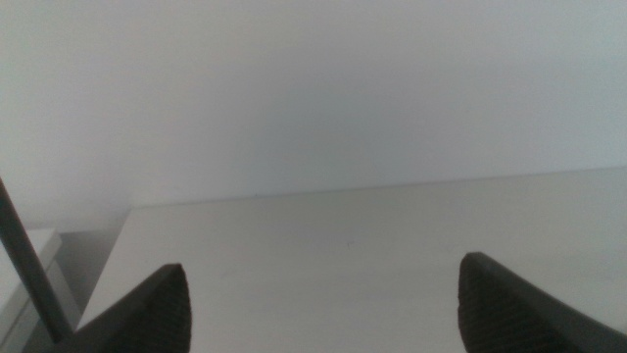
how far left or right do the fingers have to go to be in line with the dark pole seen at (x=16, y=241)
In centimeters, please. I'd say 25.5cm left.
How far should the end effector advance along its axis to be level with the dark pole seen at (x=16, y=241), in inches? Around 9.1in to go.
